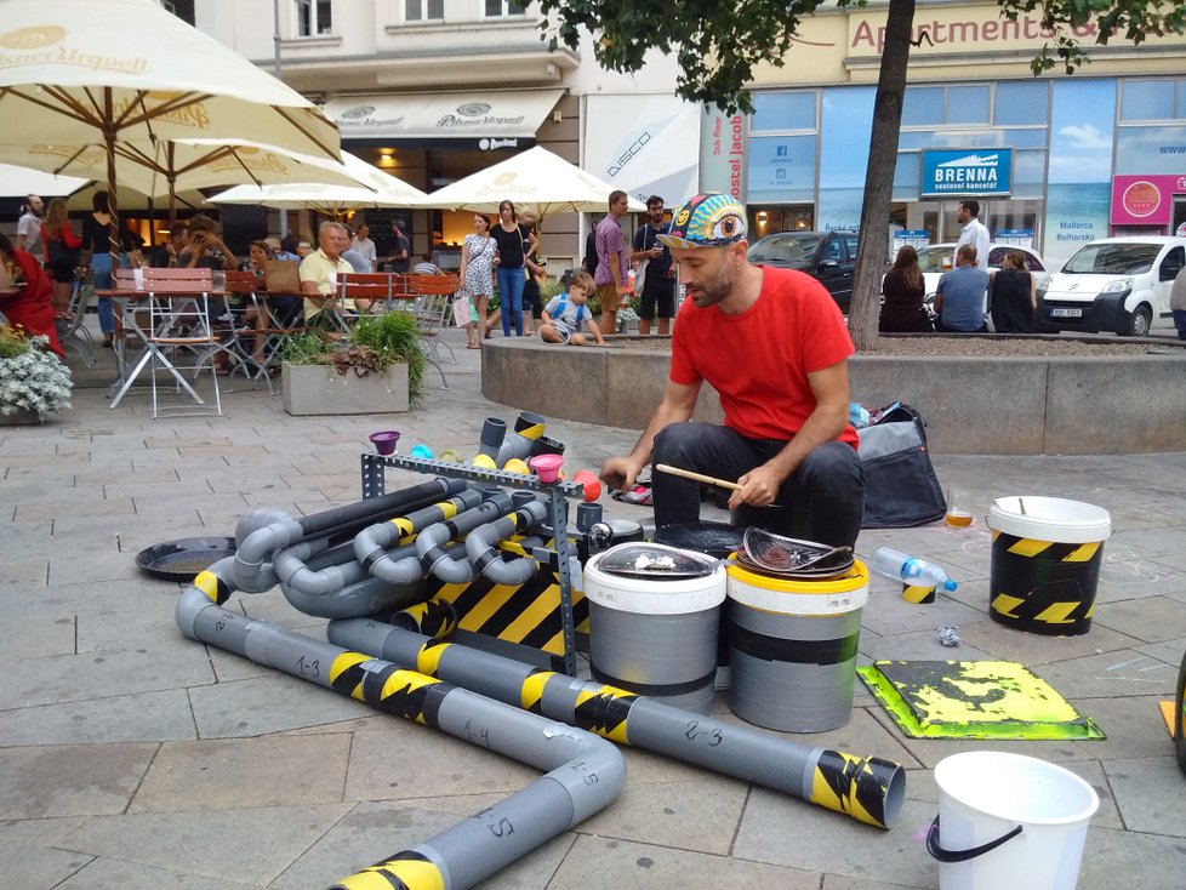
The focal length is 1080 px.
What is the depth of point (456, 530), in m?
3.240
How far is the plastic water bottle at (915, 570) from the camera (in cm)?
430.9
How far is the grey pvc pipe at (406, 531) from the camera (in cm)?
325.6
